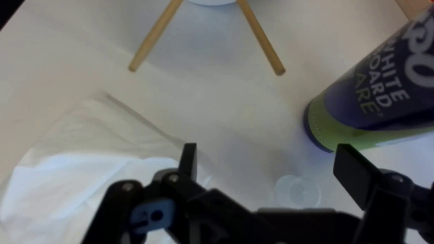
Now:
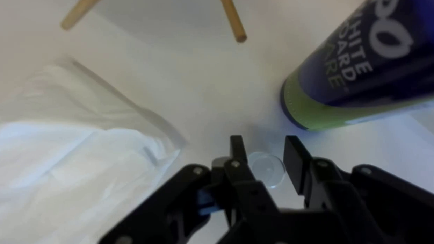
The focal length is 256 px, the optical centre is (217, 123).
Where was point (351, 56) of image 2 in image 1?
[385, 85]
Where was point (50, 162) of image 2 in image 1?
[87, 192]
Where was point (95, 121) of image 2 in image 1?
[132, 151]
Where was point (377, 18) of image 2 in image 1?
[412, 52]
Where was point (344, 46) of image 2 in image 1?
[376, 76]
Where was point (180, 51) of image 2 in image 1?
[206, 82]
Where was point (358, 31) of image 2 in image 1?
[392, 63]
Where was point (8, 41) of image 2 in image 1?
[45, 78]
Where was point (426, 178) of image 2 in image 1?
out of view
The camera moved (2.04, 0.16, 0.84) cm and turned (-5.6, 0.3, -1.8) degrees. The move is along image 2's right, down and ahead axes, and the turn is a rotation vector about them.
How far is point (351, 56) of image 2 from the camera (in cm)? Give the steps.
Same point in image 1: (385, 85)
Lens distortion: small
Without the rotation = (385, 85) rotated by (5.6, -0.3, 1.8) degrees = (388, 65)
Parallax in x = 388 - 351 = 37 px
Pixels from centre = 388 - 217 = 171 px
Depth = (focal length · move right - pixels from centre · move ahead) / parallax = (256 · 2.04 - 171 · 0.84) / 37 = (522.24 - 143.64) / 37 = 378.6 / 37 = 10.2 cm
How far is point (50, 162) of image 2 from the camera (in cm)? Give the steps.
Same point in image 1: (87, 192)
Lens distortion: small
Without the rotation = (87, 192) rotated by (5.6, -0.3, 1.8) degrees = (86, 162)
Parallax in x = 86 - 50 = 36 px
Pixels from centre = 86 - 217 = -131 px
Depth = (focal length · move right - pixels from centre · move ahead) / parallax = (256 · 2.04 - (-131) · 0.84) / 36 = (522.24 - (-110.04)) / 36 = 632.28 / 36 = 17.6 cm
